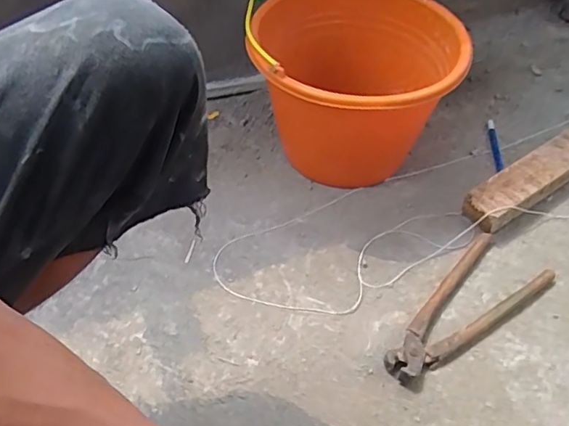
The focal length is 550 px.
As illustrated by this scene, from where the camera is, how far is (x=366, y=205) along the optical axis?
2.562 ft

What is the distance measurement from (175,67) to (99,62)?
1.77 inches

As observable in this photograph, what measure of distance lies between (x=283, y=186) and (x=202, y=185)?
1.244ft

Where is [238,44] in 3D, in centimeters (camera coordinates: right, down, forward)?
(-7.5, -27.2, 88.9)

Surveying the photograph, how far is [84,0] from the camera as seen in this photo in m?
0.33

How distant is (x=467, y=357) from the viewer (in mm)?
613

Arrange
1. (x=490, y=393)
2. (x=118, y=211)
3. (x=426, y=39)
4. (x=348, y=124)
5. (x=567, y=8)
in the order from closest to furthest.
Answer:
(x=118, y=211) < (x=490, y=393) < (x=348, y=124) < (x=426, y=39) < (x=567, y=8)

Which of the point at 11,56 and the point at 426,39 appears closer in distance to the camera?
the point at 11,56

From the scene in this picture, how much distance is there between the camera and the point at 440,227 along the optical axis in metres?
0.74

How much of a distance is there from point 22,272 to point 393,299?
454mm

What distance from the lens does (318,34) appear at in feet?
2.68

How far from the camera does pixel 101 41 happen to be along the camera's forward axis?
0.32 metres

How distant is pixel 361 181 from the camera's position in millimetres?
790

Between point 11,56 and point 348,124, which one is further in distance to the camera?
point 348,124

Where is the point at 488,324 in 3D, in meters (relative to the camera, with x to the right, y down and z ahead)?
(0.236, 0.129, 0.638)

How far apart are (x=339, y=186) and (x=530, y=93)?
0.38 meters

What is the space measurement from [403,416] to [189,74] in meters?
0.42

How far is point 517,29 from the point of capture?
101.1 cm

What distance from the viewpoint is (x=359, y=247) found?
0.72m

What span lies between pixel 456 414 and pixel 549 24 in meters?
0.78

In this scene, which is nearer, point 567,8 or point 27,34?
point 27,34

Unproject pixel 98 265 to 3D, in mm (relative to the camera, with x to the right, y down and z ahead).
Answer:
(-241, 69, 711)

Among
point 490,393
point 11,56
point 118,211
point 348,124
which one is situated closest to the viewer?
point 11,56
